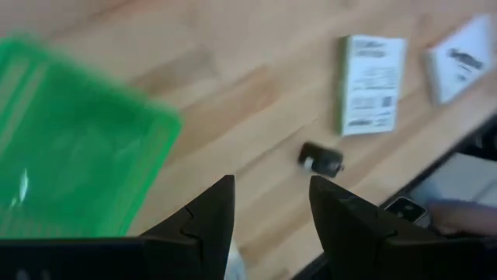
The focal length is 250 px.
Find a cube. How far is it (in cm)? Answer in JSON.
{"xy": [321, 160], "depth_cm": 27.8}
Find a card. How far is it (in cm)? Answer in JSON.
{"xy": [370, 84], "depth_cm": 30.8}
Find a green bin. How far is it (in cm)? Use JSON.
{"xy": [70, 148], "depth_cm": 21.5}
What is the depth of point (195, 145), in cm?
25.8
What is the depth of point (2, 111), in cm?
19.2
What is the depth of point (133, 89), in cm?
22.5
